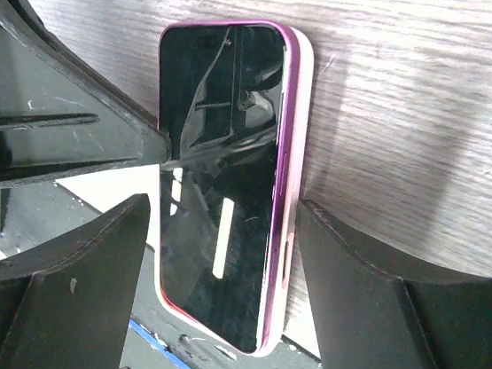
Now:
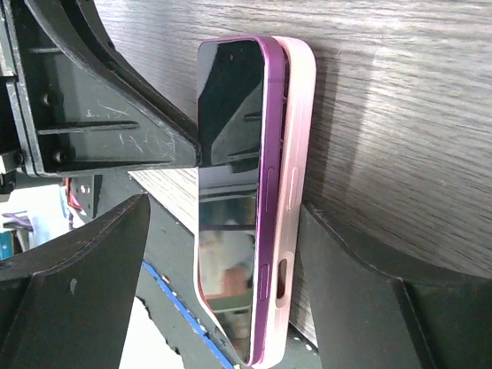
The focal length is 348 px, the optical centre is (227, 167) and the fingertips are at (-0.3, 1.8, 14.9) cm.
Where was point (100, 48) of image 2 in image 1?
[34, 24]
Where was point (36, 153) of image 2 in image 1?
out of view
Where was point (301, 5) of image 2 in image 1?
[289, 8]
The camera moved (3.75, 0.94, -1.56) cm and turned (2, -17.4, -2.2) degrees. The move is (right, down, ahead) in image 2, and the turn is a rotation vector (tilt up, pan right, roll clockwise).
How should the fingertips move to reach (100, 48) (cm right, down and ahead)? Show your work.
Same point in image 1: (34, 24)
Lens distortion: small
Without the rotation = (34, 24) rotated by (-2, 17.4, 2.2) degrees = (162, 48)
Disparity in x = 162 - 100 = 62 px
Pixels from centre = 162 - 227 = -65 px
Depth = (focal length * move right - pixels from centre * move ahead) / disparity = (348 * 3.75 - (-65) * (-1.56)) / 62 = (1305 - 101.4) / 62 = 1203.6 / 62 = 19.4 cm
Right of the camera = (x - centre x) * depth / focal length = (100 - 227) * 19.4 / 348 = -7.1 cm
Down from the camera = (y - centre y) * depth / focal length = (48 - 167) * 19.4 / 348 = -6.6 cm
From the fingertips = (right, down, depth) - fingertips = (-7.1, -6.6, 19.4) - (-0.3, 1.8, 14.9) = (-6.8, -8.4, 4.5) cm
Between the fingers? no
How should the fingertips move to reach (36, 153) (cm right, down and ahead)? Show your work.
Same point in image 1: out of view, so can't triangulate
Depth: about 17.0 cm
Right of the camera = (x - centre x) * depth / focal length = (36 - 227) * 17.0 / 348 = -9.3 cm
Down from the camera = (y - centre y) * depth / focal length = (153 - 167) * 17.0 / 348 = -0.7 cm
From the fingertips = (right, down, depth) - fingertips = (-9.3, -0.7, 17.0) - (-0.3, 1.8, 14.9) = (-9.0, -2.5, 2.1) cm
Between the fingers? no
